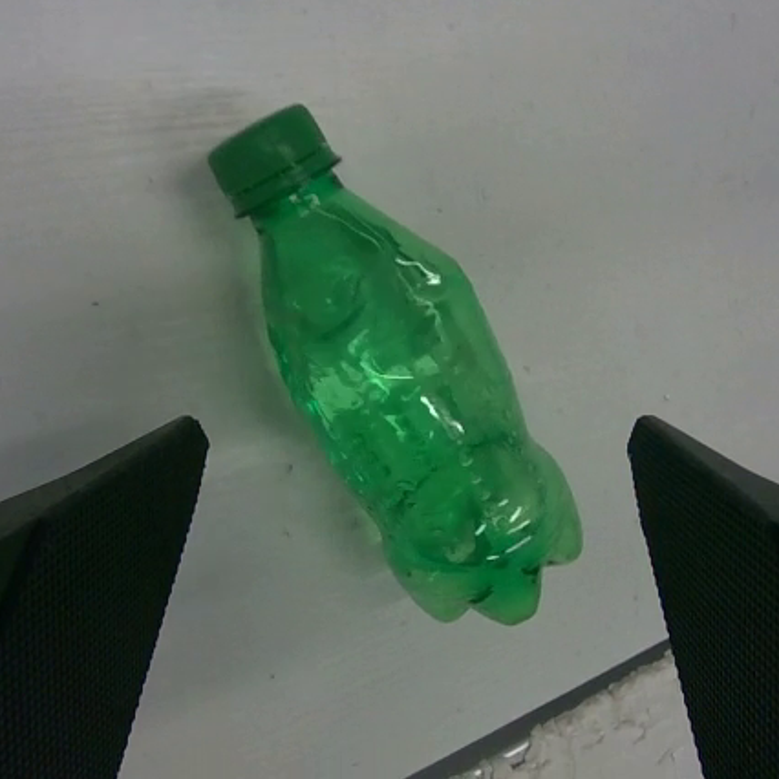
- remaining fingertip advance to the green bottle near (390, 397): 3.9 cm
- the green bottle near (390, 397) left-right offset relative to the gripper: 0.7 cm to the left
